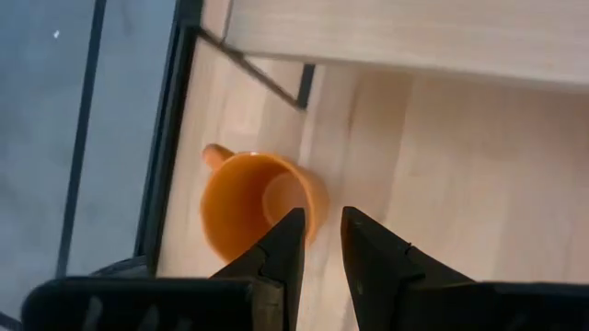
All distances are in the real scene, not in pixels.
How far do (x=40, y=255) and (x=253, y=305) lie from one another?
2.070 metres

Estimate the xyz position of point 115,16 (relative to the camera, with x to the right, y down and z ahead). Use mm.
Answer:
(-887, -744, 1437)

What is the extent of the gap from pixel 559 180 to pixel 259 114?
0.273 m

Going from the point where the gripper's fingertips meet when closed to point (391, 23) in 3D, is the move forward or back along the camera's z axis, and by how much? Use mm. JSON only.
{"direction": "forward", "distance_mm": 31}

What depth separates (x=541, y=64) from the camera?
12.3 centimetres

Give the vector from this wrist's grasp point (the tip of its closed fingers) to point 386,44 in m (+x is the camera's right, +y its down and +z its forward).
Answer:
(0.032, -0.078, 0.031)

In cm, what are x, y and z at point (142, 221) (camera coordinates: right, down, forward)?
(-17.4, 5.9, 33.1)

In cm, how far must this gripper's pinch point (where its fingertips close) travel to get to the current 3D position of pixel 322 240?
19.0

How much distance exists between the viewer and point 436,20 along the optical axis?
0.442 ft

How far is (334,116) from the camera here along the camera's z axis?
293mm

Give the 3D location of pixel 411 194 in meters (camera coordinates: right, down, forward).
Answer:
(0.104, 0.024, 0.271)

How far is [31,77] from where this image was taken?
5.209 ft

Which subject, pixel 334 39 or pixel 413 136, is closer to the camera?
pixel 334 39

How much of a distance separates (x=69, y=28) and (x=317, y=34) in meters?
1.922

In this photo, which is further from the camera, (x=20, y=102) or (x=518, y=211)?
(x=20, y=102)

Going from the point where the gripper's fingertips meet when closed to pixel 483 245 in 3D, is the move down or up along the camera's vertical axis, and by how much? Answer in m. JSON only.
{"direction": "down", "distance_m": 0.048}

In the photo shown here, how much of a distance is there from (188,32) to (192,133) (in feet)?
0.373

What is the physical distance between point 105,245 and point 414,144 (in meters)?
1.608

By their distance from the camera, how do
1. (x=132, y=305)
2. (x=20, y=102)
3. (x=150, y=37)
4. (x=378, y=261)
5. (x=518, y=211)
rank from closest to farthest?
(x=132, y=305) < (x=378, y=261) < (x=518, y=211) < (x=150, y=37) < (x=20, y=102)

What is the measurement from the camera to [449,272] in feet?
0.200

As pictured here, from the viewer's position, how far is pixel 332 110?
294mm

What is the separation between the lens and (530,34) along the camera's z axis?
12.4 centimetres

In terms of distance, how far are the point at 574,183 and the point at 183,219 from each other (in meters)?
0.369

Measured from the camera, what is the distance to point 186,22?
330 mm

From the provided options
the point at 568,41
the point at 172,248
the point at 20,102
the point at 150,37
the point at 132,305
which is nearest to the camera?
the point at 132,305

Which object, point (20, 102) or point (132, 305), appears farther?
point (20, 102)

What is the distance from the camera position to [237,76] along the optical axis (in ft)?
1.061
